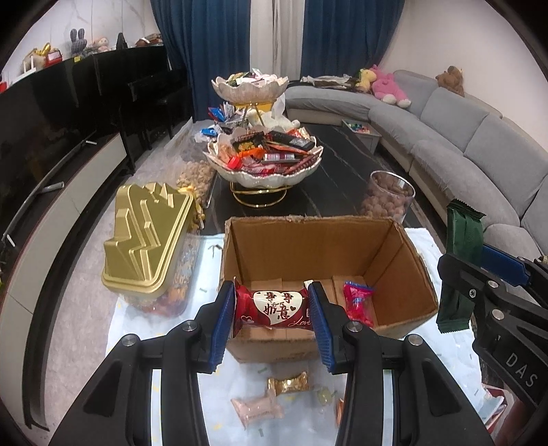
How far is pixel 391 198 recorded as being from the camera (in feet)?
1.062

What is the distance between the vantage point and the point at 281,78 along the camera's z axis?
0.420 metres

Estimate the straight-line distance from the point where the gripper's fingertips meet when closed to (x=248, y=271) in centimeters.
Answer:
20.4

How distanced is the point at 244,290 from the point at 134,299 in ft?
0.873

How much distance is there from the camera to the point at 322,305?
88 millimetres

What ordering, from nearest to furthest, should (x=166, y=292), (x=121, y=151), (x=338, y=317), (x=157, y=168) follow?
(x=338, y=317)
(x=166, y=292)
(x=121, y=151)
(x=157, y=168)

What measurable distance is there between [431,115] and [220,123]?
1855 mm

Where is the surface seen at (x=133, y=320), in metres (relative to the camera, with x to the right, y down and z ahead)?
(-0.246, 0.155, 0.294)

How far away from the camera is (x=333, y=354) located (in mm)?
61

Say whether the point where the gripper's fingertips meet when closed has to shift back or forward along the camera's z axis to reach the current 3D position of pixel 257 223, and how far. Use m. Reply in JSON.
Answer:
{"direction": "forward", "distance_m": 0.129}

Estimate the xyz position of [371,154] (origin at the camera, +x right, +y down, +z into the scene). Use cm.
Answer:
(39.5, -30.9, 72.8)

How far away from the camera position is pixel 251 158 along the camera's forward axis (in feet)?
1.462

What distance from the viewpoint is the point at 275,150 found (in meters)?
0.438

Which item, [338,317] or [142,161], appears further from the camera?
[142,161]

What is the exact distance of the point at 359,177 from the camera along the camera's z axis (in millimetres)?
607

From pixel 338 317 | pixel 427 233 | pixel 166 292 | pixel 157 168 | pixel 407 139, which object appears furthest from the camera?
pixel 157 168

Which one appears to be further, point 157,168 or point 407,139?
point 157,168

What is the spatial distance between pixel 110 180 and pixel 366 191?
1535 millimetres

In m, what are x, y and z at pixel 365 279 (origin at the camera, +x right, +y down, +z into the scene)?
(0.170, 0.084, 0.348)

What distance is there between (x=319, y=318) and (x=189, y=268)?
31.5 cm

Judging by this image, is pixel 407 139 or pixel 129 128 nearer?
pixel 407 139

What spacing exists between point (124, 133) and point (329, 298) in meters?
1.702

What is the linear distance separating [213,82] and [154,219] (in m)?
0.368

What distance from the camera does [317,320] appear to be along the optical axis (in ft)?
0.280

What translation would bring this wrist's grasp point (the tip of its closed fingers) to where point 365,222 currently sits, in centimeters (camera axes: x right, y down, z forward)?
(12.6, -4.9, 13.2)

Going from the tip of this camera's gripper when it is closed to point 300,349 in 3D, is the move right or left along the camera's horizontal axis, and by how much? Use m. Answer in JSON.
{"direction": "right", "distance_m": 0.028}

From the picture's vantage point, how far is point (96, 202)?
99.1 centimetres
